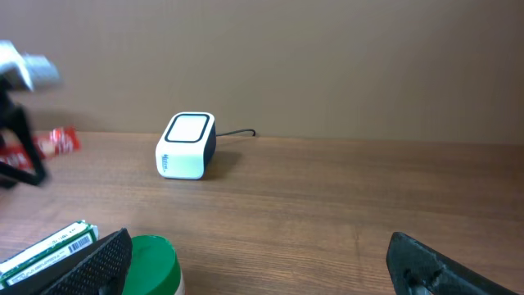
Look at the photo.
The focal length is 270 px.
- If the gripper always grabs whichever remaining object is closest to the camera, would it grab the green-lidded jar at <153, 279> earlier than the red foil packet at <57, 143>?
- Yes
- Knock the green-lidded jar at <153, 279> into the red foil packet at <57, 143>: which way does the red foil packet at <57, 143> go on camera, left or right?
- Left
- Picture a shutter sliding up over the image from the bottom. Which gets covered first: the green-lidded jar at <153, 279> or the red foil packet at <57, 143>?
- The green-lidded jar
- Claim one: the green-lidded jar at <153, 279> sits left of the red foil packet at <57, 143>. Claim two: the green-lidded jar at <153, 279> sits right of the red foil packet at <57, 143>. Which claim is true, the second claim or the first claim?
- The second claim
